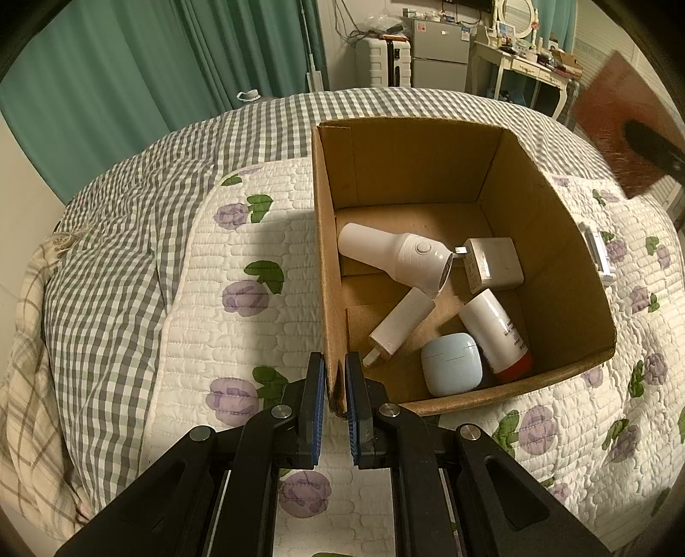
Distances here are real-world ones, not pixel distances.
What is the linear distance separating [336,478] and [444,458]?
15.6cm

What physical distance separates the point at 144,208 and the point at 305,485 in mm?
458

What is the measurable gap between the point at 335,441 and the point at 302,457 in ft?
0.47

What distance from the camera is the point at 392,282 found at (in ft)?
0.78

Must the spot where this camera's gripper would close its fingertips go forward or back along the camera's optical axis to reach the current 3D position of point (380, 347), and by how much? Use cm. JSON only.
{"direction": "forward", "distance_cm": 5.2}

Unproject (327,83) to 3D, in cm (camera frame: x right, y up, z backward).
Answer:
(-3.5, 164.4, -158.2)

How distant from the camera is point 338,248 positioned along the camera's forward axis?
0.789 feet

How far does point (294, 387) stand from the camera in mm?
95

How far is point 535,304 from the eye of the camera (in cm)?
18.6

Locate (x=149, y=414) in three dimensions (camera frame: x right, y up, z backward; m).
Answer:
(-0.165, -0.109, -0.177)

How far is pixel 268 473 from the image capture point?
52mm

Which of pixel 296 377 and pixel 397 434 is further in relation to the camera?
pixel 296 377

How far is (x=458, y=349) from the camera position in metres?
0.18

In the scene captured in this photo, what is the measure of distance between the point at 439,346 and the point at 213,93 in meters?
2.29

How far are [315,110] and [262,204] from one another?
22.8 centimetres

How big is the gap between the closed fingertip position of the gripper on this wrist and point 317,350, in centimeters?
9.0

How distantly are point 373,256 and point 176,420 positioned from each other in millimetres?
224

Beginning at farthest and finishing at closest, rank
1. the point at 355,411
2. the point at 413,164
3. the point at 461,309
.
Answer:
the point at 413,164, the point at 461,309, the point at 355,411

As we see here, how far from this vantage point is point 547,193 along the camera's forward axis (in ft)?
0.48

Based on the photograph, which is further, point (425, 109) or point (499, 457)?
point (425, 109)

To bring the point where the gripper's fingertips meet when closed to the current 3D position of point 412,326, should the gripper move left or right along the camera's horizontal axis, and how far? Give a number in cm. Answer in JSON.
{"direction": "right", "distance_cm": 5.9}

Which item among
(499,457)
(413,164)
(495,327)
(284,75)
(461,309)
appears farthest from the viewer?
(284,75)

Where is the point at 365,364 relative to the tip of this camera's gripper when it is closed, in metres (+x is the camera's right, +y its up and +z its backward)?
(0.027, -0.022, -0.073)

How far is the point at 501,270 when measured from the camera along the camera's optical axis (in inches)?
7.99

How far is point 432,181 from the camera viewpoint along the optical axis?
24.3cm

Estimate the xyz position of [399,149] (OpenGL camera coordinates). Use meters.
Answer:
(0.062, 0.133, -0.211)

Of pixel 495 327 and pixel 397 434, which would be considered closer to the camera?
pixel 397 434
